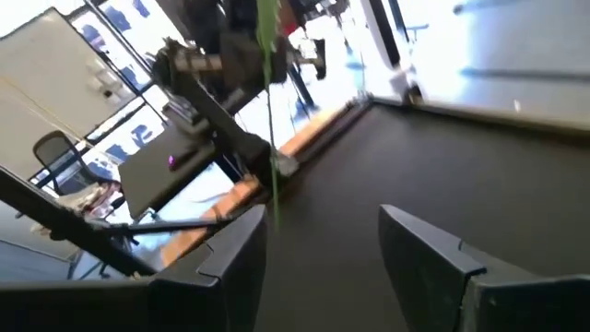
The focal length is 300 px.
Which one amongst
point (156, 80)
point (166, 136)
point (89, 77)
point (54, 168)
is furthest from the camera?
point (89, 77)

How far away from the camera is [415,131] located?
0.70 m

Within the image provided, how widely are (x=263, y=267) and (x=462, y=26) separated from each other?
337.6 cm

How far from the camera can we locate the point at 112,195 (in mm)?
2357

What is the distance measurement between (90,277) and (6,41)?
2.17 m

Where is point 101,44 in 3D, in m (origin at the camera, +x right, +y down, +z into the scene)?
(-1.954, -1.200, 2.919)

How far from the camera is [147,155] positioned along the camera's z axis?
1342 millimetres

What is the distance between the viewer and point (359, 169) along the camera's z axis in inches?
27.76

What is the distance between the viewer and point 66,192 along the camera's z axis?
2.56 m

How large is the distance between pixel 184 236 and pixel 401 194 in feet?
1.98

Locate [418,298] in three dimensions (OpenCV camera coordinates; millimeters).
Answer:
(31, 35, 79)

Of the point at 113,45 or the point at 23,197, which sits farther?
the point at 113,45

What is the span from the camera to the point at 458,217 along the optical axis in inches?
19.65

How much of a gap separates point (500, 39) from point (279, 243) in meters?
2.61

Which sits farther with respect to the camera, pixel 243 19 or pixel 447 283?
pixel 243 19

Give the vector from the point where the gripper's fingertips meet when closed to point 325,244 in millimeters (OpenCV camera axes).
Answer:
(40, 136, 488)

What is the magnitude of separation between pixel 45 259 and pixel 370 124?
3.53 metres

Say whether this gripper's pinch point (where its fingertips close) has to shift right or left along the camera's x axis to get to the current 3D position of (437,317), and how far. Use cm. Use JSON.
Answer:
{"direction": "right", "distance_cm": 2.2}

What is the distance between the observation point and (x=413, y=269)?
3.16 inches

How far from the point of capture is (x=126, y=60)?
3.04 meters

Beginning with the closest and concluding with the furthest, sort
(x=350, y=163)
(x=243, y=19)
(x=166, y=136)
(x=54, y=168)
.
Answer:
(x=243, y=19) → (x=350, y=163) → (x=166, y=136) → (x=54, y=168)

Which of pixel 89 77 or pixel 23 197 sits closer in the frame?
pixel 23 197

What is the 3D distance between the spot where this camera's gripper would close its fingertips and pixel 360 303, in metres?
0.43

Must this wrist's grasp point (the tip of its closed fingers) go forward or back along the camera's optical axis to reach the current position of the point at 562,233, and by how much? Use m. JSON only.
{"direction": "forward", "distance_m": 0.297}

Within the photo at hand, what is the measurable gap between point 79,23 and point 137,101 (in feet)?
2.76

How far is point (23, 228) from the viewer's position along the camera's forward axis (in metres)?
2.80

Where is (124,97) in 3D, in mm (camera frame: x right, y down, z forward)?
(-1806, -715, 3061)
